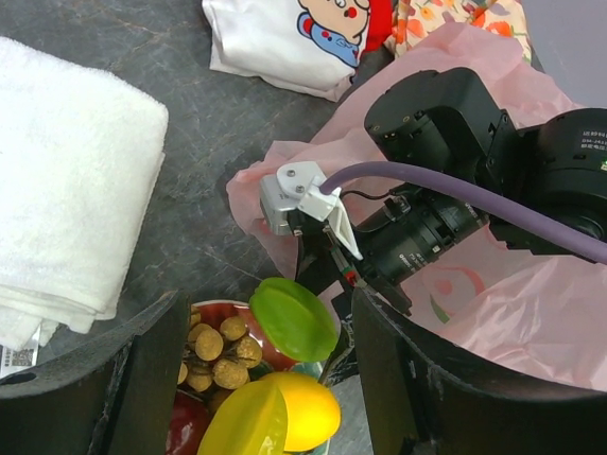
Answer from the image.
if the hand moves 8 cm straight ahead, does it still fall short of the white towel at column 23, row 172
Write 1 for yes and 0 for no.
1
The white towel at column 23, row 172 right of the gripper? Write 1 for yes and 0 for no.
0
